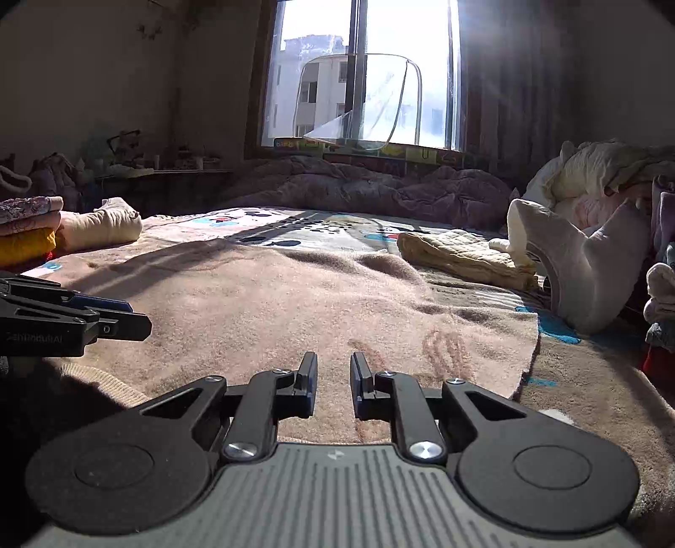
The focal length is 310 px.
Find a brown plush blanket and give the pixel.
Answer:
[591,380]

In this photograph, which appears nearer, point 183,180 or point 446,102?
point 446,102

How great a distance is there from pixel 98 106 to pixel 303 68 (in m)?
1.273

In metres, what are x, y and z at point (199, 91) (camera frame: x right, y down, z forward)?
(-0.935, -1.349, 1.737)

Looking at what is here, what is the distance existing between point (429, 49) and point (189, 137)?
1.646 meters

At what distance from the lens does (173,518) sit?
3.4 centimetres

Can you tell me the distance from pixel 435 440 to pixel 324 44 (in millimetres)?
2074

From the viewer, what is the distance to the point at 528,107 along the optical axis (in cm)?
130.7

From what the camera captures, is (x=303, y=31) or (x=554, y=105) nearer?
(x=554, y=105)

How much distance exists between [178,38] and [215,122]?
844 mm

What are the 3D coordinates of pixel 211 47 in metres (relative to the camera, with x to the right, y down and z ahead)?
(-0.838, -1.631, 1.575)

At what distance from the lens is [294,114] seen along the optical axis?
5.471 feet

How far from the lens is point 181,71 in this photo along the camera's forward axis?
168.6 cm

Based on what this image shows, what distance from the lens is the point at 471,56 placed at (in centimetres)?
130.9

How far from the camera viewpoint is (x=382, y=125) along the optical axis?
1562 millimetres

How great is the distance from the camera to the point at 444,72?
1.439m

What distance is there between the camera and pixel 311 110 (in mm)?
1638

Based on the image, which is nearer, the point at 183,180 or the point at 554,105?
the point at 554,105
